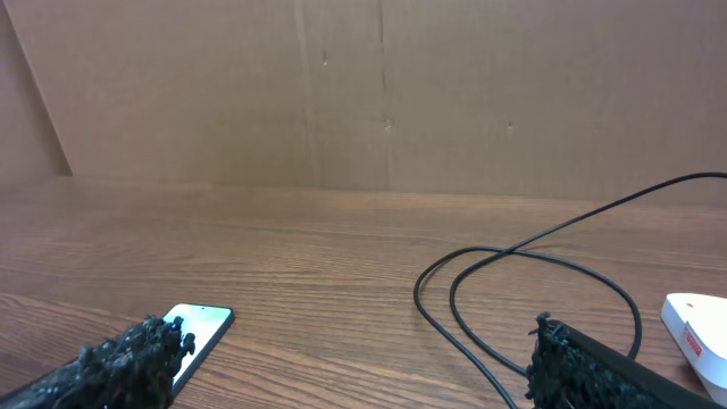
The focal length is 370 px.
[request] At what distance from the camera does pixel (215, 90) appear? [inches]
[reply] 27.4
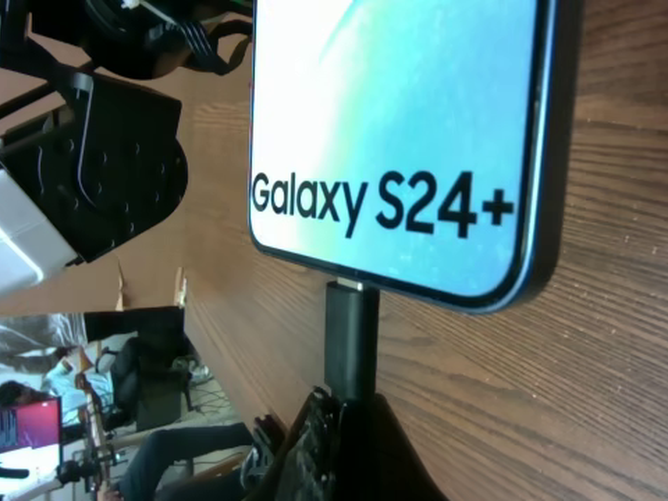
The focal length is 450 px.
[request] At what distance from the camera does pixel (86, 228) appear? [inches]
[reply] 8.2
